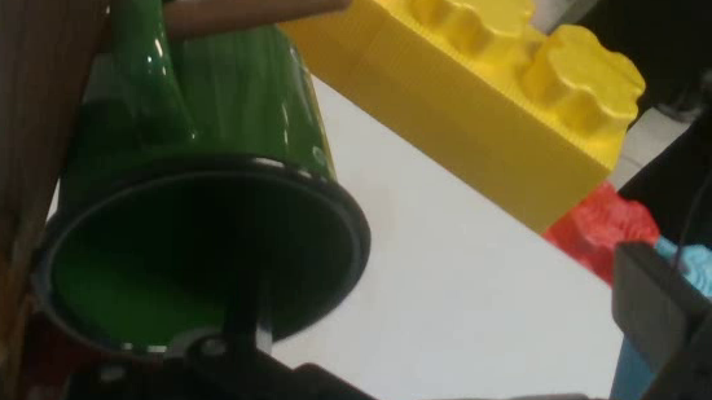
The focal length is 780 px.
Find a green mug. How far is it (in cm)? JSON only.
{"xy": [198, 176], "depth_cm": 18.2}
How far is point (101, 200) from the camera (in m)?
0.183
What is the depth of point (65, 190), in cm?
19.6
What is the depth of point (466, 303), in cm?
52.8
